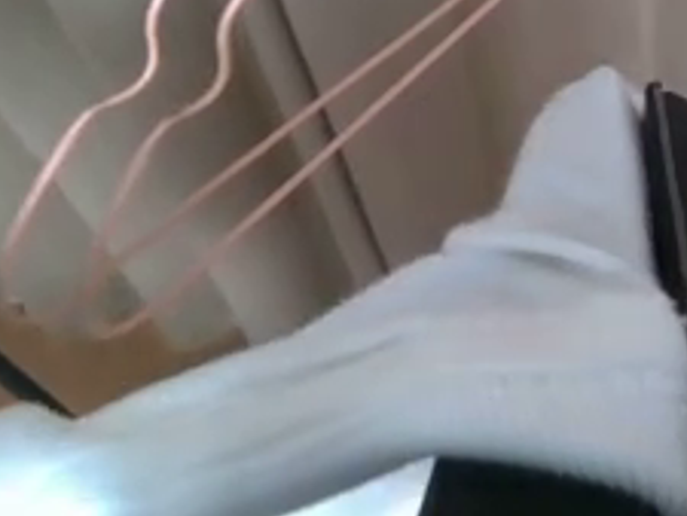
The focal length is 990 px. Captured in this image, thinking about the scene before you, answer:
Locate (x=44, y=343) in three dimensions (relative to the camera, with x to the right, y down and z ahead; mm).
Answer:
(-443, 126, 1663)

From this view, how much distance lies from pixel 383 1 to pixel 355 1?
0.081ft

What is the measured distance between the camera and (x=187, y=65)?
97.5 centimetres

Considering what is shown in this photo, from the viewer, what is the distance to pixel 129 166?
1130mm

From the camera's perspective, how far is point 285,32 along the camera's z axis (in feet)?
2.725

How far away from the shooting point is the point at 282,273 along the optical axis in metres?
1.283

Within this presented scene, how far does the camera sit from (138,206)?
1.217m

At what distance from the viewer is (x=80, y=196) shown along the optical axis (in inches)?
48.03

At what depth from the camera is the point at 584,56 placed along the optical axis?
82.9 cm

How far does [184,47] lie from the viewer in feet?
3.139

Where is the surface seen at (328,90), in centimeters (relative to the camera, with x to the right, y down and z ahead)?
(-1.1, -14.8, 88.7)

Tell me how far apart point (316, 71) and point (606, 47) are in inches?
9.89

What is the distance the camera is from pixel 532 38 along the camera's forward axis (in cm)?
79.0

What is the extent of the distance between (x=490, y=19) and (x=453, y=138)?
196 mm

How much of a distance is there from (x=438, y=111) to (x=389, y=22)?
0.136 m

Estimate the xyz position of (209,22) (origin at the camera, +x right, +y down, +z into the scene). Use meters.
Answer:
(-0.119, -0.217, 0.942)
